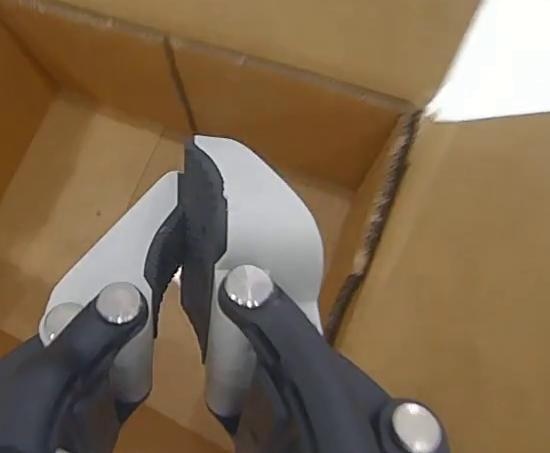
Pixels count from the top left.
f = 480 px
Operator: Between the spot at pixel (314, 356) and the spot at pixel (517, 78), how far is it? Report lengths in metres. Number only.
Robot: 0.439
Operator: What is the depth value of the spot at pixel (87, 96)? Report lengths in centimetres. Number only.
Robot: 41.1
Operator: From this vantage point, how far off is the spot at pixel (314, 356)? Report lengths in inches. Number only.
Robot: 3.2
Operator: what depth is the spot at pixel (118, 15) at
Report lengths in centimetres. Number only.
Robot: 27.7
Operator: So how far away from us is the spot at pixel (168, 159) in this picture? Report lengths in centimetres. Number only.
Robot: 42.4
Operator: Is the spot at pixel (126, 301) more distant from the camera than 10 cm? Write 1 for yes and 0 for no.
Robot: 0
